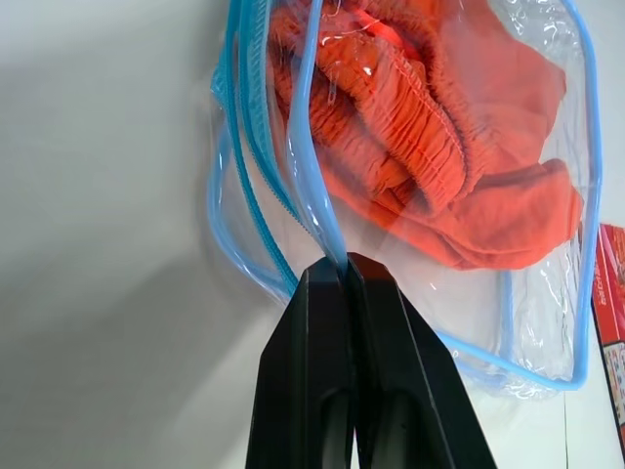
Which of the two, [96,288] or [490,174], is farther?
[490,174]

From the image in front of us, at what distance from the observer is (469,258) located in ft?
0.559

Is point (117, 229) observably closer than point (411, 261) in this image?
Yes

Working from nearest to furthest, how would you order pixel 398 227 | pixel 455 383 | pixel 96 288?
1. pixel 455 383
2. pixel 96 288
3. pixel 398 227

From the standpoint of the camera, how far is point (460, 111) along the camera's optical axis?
5.84 inches

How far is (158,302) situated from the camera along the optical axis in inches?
4.85

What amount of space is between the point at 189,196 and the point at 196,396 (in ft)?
0.220

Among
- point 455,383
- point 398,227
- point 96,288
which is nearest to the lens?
point 455,383

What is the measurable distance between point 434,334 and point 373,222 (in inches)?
3.70

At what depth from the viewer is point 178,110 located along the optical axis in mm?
144

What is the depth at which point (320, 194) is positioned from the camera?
89 mm

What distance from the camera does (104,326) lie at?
0.371 feet

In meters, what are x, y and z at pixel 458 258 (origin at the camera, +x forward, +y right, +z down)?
(0.170, 0.067, 0.011)

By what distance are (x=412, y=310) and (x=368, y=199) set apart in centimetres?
8.0

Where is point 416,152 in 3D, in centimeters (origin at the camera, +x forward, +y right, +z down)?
(13.6, 3.9, -2.9)

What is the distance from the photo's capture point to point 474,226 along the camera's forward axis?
164 millimetres

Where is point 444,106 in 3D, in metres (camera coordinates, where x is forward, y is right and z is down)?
(0.143, 0.051, -0.048)

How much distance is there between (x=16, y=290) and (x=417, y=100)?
0.136 metres

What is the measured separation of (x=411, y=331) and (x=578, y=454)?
25.6 cm

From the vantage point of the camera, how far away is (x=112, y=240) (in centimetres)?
12.0

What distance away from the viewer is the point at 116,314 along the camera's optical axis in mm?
116

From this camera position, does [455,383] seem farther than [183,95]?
No

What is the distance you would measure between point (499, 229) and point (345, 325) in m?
0.131
